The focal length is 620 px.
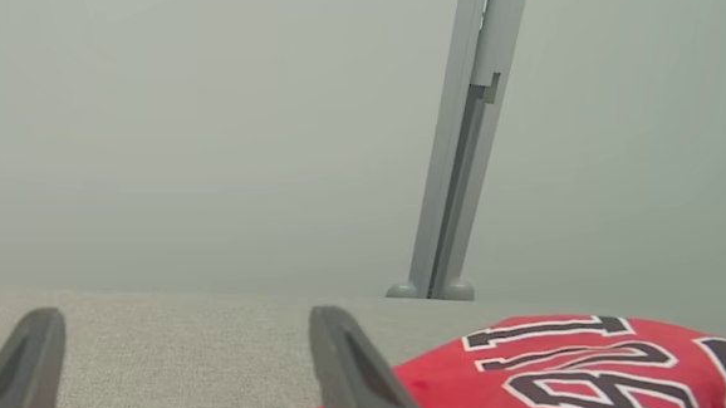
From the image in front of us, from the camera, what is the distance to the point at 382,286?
841 mm

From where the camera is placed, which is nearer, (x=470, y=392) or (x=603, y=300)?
(x=470, y=392)

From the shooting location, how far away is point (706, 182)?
886 mm

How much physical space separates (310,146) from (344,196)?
0.078m

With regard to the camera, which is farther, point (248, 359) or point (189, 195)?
point (189, 195)

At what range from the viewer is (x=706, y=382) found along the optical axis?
9.19 inches

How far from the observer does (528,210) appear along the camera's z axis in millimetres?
855

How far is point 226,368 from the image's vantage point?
14.11 inches

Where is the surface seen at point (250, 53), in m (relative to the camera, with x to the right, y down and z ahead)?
(-0.122, -0.167, 0.697)

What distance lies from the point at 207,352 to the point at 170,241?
40.0cm

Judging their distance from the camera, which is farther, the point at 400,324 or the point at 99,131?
the point at 99,131

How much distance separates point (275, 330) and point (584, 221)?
565 millimetres

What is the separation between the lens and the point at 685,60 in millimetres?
820

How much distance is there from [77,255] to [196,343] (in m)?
0.422

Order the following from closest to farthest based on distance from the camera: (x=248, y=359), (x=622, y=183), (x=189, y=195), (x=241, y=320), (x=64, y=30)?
(x=248, y=359)
(x=241, y=320)
(x=64, y=30)
(x=189, y=195)
(x=622, y=183)

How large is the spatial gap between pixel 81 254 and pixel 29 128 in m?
0.170

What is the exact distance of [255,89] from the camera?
0.712m

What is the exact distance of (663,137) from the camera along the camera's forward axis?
851 mm

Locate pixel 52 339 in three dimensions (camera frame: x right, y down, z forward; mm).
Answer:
(-47, 21, 87)

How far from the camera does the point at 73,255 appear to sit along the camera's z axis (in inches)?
28.57

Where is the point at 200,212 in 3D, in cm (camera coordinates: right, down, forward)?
(-19.4, 1.1, 74.6)

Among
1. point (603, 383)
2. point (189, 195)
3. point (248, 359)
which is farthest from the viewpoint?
point (189, 195)

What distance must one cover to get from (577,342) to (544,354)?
0.051 feet
